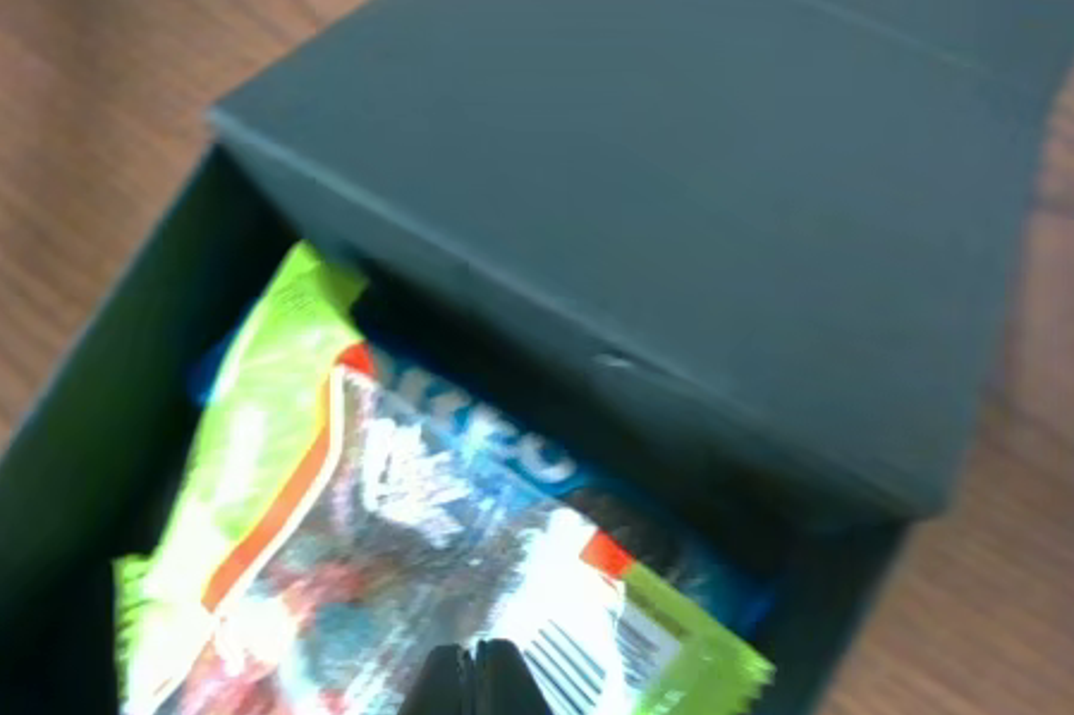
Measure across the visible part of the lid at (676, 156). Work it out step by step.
Real size ≈ 20.9 cm
Endpoints: (307, 45), (1015, 258)
Size in pixels = √((1015 − 307)² + (258 − 45)²) = 739 px
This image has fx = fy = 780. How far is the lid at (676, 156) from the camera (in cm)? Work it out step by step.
Depth = focal length × real size / size in pixels = 780 × 20.9 / 739 = 22.1 cm
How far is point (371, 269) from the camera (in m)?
0.23
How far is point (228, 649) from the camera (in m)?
0.20
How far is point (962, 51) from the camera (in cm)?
26.2
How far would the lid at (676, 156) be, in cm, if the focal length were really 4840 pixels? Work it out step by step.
Depth = focal length × real size / size in pixels = 4840 × 20.9 / 739 = 136.9 cm
